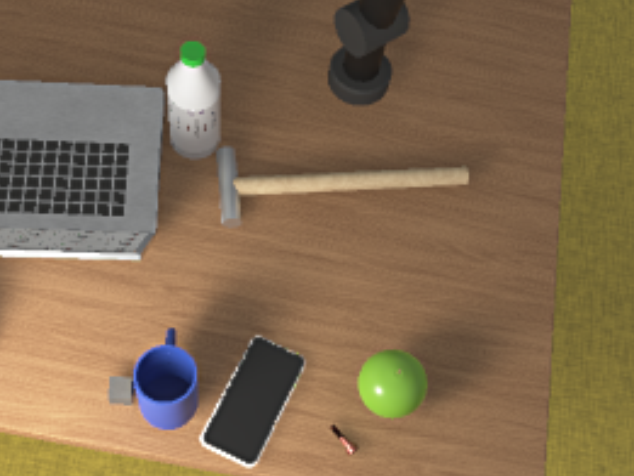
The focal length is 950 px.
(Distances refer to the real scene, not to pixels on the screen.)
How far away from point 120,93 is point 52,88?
94mm

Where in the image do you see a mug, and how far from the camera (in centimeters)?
(166, 382), 115.4 centimeters

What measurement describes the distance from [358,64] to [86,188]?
1.335ft

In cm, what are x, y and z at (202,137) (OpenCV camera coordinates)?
(-15.2, -13.4, 126.3)

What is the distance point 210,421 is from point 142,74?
524 mm

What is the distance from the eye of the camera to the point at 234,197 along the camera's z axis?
1256 millimetres

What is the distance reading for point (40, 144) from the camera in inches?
50.29

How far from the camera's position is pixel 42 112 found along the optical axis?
1.30 metres

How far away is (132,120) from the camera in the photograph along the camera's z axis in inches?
51.60

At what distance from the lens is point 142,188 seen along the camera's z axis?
1.26m

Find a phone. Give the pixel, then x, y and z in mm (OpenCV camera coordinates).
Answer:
[253,401], at (-78, 200, 1150)

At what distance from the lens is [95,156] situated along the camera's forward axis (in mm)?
1278

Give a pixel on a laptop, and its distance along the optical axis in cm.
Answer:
(20, 171), 125.6 cm

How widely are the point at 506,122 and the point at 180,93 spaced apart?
1.604 feet

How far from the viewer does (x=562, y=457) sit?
5.896 ft

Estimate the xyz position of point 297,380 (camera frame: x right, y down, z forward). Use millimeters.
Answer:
(-25, 176, 1169)

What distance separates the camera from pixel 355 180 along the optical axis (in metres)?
1.29
